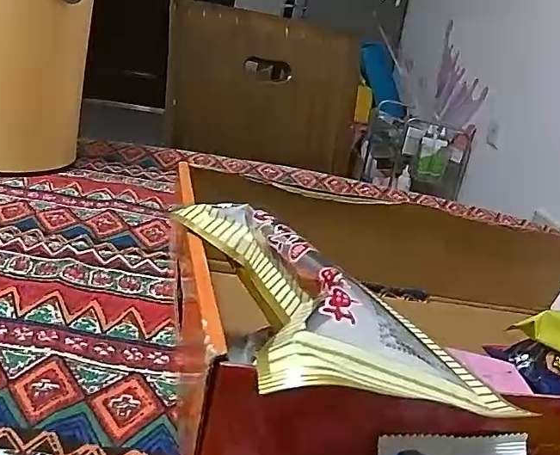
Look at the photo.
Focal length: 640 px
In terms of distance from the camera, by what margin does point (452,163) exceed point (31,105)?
1646 mm
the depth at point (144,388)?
284 mm
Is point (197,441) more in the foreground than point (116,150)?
yes
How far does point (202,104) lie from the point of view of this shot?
1161 mm
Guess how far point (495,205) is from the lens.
1936 mm
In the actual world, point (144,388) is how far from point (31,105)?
330 mm
